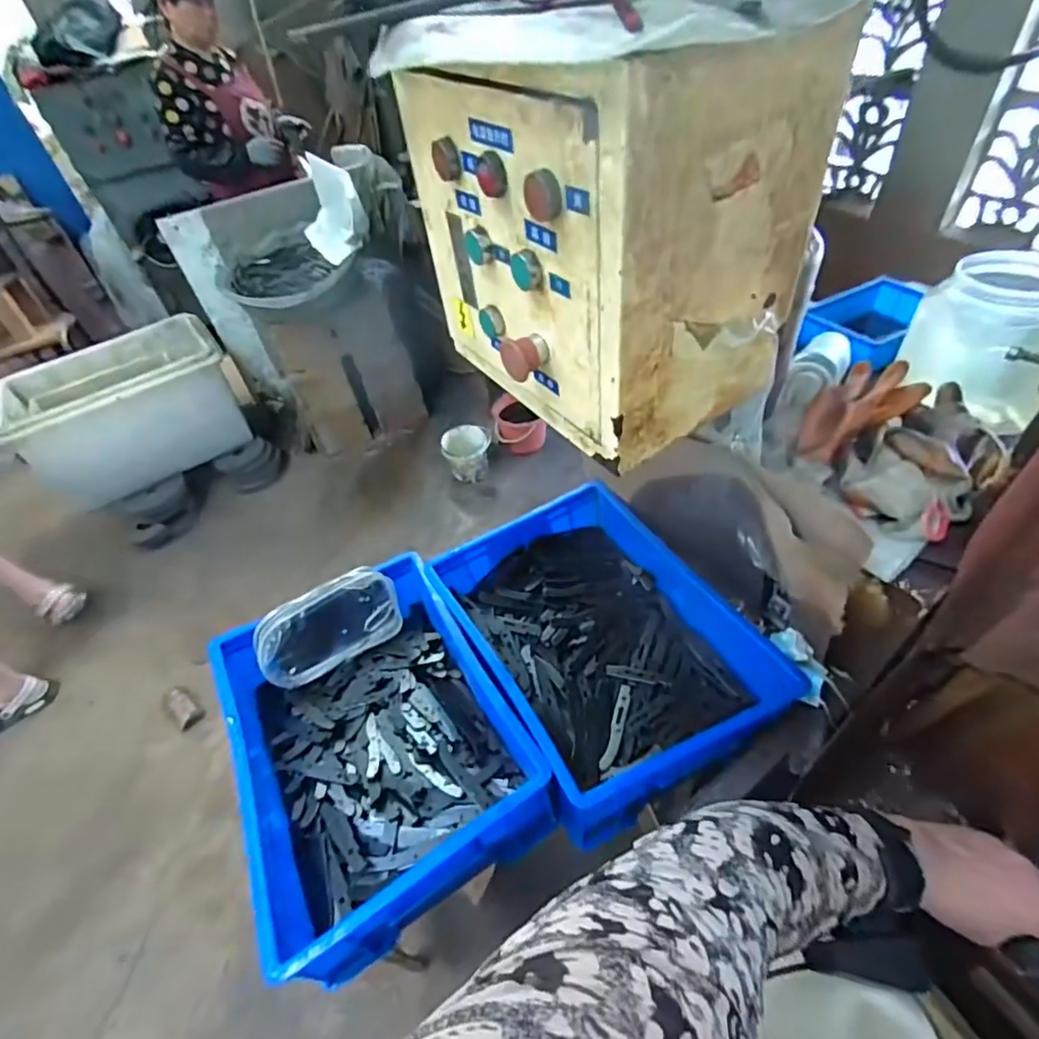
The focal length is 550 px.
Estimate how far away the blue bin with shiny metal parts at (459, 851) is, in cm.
67.7
